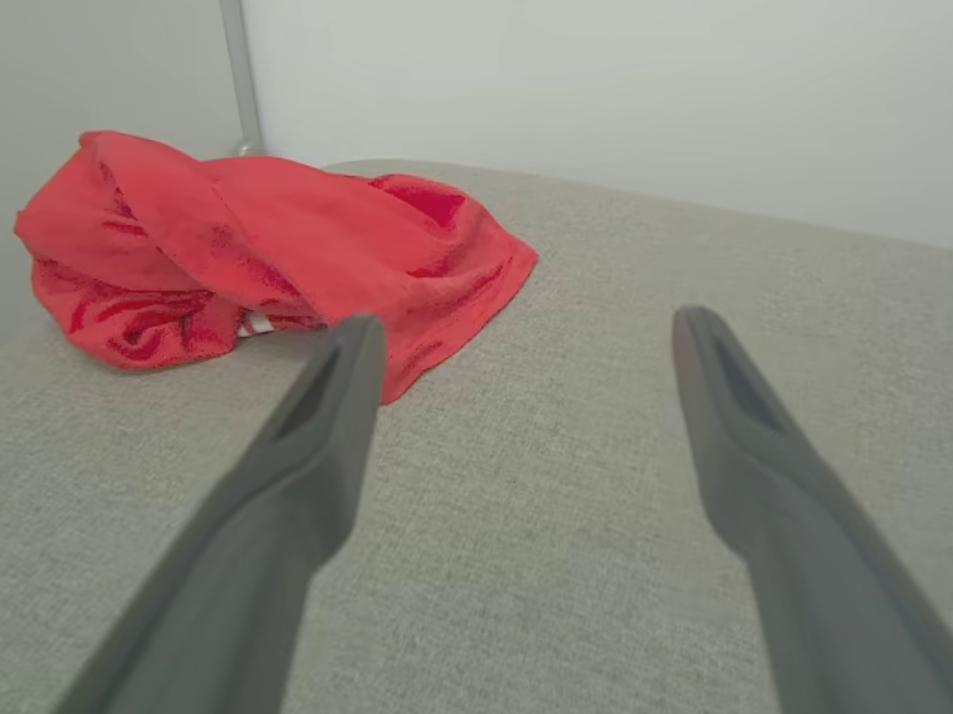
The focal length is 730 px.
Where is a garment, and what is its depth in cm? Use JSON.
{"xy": [199, 252], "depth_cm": 30.1}
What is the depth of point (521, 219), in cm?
46.7
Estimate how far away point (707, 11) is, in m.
0.653
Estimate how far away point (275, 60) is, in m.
0.830
